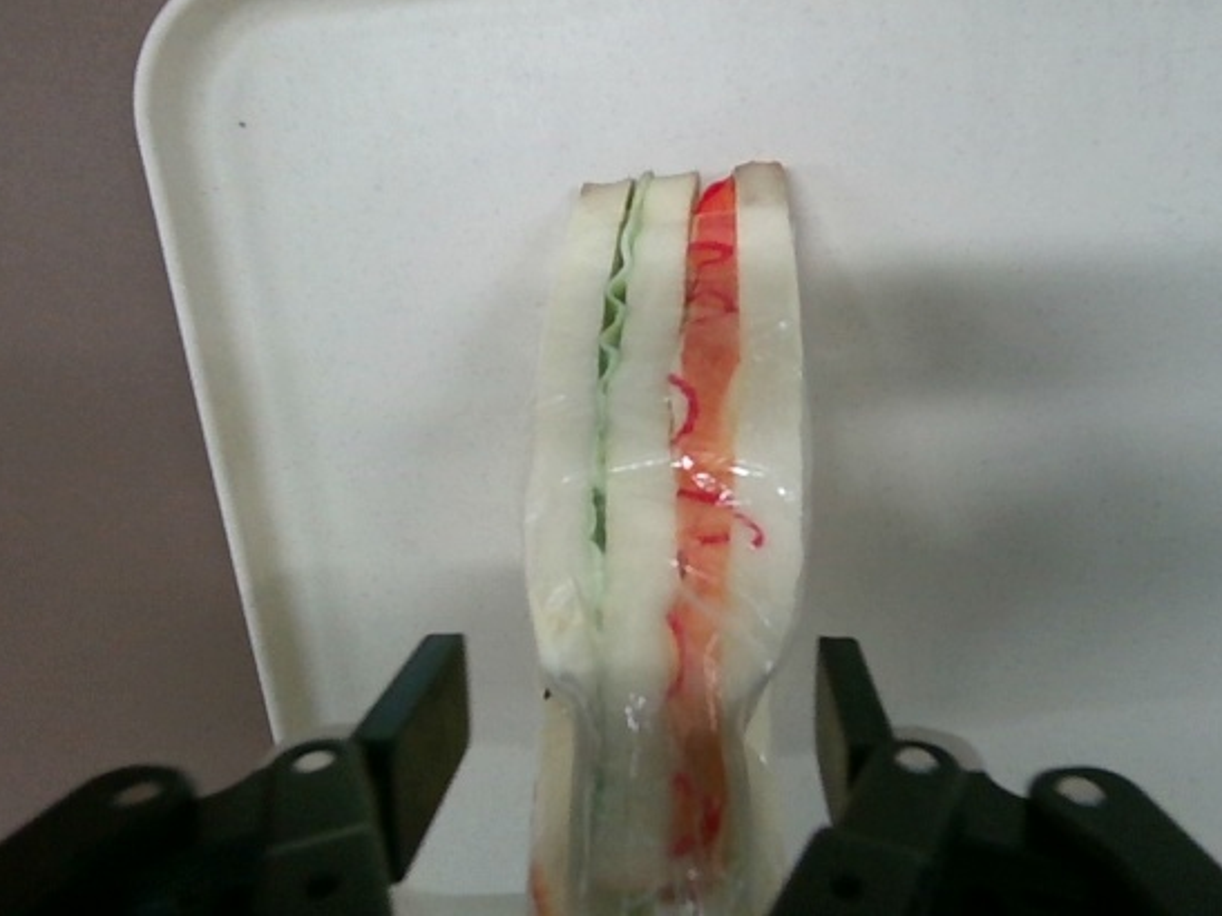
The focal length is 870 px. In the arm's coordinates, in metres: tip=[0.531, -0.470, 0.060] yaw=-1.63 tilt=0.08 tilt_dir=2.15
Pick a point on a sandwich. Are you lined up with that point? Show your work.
Sandwich: at (673, 512)
Going straight down, the gripper lands at: (645, 668)
Error right in the image ≈ 0.007 m
Error up in the image ≈ 0.035 m
Image right, in the arm's axes = (cos(yaw), sin(yaw)) = (cos(-1.63), sin(-1.63)) = (-0.059, -0.998)
Image up, in the arm's axes = (-sin(yaw), cos(yaw)) = (0.998, -0.059)
Move = error right × image right + error up × image up = 0.007 × (-0.059, -0.998) + 0.035 × (0.998, -0.059) = (0.035, -0.009) m
Goal = tip + move = (0.531, -0.470) + (0.035, -0.009) = (0.566, -0.479) m
Length of the move = √(0.035² + (-0.009)²) = 0.036 m
Lined up (within 0.02 m)? 0.036 ≥ 0.02, so no
